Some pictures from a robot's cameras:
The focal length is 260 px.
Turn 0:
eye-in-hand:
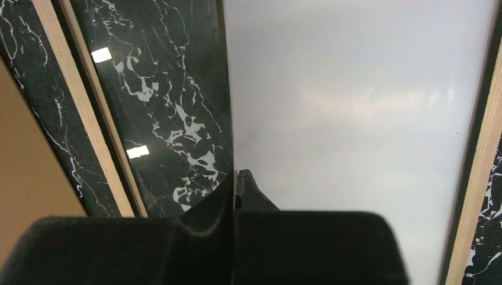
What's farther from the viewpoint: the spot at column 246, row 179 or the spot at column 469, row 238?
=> The spot at column 469, row 238
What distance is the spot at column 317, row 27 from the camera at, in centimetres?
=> 19.2 centimeters
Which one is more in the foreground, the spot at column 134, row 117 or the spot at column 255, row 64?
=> The spot at column 255, row 64
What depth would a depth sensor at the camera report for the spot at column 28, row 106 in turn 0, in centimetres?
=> 24.6 centimeters
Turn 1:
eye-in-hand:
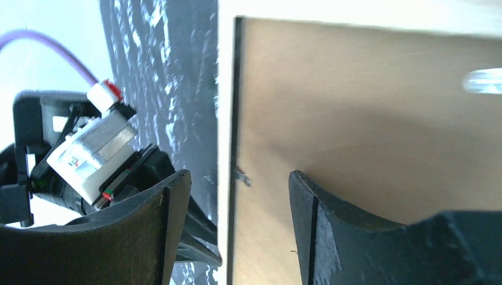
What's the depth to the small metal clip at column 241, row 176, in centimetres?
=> 21.3 centimeters
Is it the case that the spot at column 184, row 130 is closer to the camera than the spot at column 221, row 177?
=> No
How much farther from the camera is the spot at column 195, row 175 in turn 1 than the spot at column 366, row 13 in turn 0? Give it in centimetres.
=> 11.9 centimeters
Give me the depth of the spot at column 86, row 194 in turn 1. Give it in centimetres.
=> 19.1 centimeters
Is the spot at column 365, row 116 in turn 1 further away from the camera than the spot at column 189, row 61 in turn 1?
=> No
